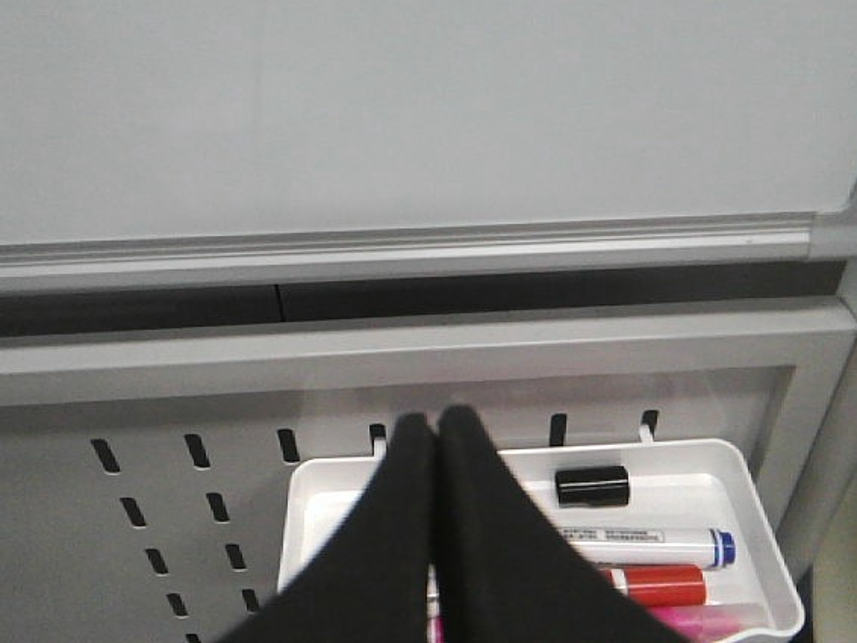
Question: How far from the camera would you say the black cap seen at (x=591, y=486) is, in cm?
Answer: 32.8

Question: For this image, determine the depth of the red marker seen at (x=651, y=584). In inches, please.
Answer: 11.6

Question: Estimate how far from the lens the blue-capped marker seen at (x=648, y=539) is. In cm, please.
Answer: 31.0

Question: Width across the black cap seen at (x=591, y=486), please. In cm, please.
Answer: 1.8

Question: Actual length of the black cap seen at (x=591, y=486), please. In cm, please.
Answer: 3.2

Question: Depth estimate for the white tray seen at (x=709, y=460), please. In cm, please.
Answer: 33.4

